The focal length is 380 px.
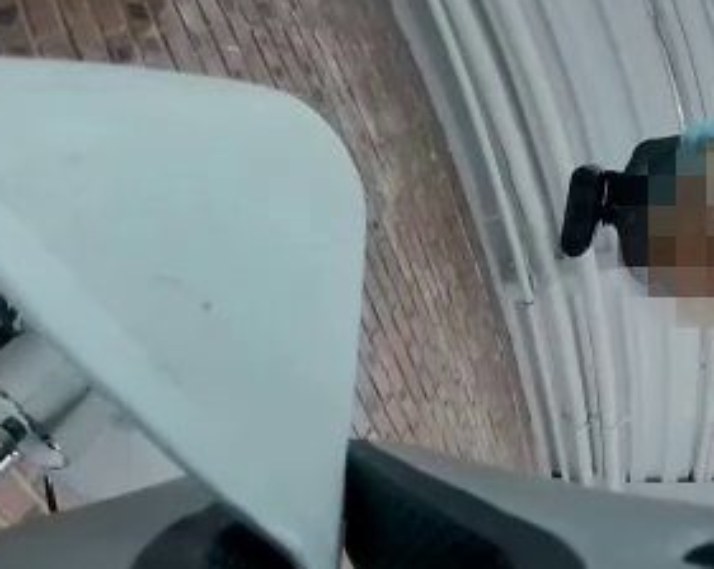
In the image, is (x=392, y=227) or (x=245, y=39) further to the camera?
(x=392, y=227)

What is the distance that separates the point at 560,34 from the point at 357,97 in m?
1.121

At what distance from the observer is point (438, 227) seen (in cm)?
136.8

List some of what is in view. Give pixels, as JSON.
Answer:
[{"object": "shade", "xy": [153, 295]}]

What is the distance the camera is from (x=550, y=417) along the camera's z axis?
6.482 ft

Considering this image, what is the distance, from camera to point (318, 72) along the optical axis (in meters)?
0.939

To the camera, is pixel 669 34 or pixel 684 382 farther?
pixel 684 382

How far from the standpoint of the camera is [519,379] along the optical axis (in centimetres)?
195.1

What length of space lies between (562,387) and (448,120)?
145.4cm

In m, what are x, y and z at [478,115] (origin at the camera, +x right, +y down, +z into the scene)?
(0.483, -0.654, 1.389)

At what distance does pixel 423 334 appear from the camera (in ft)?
3.906

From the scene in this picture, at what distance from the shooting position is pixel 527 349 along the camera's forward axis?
1903 millimetres

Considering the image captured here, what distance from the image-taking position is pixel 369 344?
97.6 cm

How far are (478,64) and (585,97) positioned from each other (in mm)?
616

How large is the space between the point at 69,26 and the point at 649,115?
2033 mm

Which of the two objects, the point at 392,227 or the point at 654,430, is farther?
the point at 654,430

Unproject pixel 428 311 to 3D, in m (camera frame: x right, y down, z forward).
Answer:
(0.229, 0.087, 1.234)

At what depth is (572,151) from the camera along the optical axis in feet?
5.395
